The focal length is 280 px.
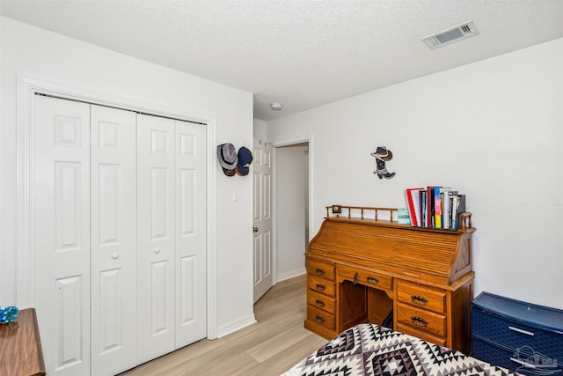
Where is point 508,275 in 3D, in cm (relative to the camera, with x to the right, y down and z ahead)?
(172, 66, 215)

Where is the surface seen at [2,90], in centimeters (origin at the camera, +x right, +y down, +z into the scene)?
(-167, -58, 170)

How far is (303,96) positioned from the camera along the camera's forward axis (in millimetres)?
3100

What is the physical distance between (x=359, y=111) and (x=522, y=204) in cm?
166

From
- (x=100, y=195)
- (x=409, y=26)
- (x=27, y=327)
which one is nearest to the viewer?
(x=27, y=327)

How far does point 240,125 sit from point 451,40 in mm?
1915

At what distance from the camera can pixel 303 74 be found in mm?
2510

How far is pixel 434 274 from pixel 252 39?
2074mm

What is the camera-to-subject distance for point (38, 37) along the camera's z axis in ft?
5.98

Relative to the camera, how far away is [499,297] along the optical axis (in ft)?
7.09

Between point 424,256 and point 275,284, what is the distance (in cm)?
255

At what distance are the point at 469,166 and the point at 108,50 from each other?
9.68 feet

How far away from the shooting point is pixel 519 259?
6.92ft

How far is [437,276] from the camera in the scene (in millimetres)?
2008

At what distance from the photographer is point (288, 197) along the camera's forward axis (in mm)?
4500

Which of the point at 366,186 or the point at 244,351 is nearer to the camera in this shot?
the point at 244,351

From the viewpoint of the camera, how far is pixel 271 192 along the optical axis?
4066mm

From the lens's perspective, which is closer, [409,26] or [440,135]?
[409,26]

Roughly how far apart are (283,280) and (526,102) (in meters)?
3.59

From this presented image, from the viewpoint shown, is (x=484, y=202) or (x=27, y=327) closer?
(x=27, y=327)

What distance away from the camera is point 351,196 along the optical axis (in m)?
3.15

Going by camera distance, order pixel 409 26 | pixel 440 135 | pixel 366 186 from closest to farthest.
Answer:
pixel 409 26, pixel 440 135, pixel 366 186

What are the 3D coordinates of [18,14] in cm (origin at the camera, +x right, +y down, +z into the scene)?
(-156, -103, 168)
